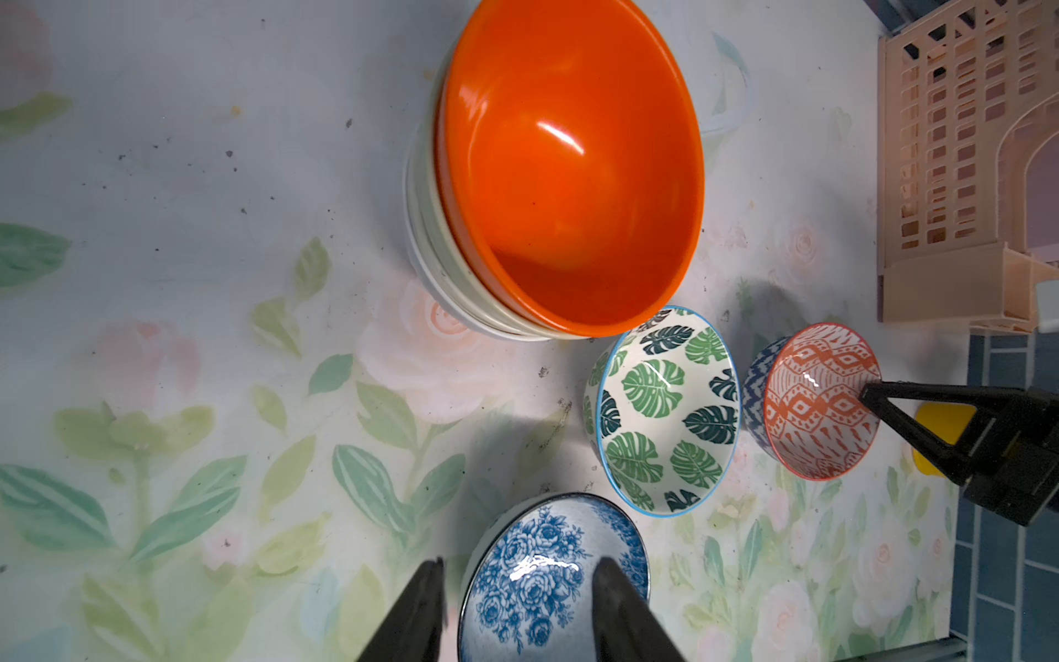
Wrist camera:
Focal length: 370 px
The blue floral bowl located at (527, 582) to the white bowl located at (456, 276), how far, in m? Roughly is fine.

Around 0.19 m.

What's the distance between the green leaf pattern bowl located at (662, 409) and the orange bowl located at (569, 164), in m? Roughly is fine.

Around 0.19 m.

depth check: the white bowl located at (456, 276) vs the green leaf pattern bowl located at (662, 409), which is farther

The green leaf pattern bowl.

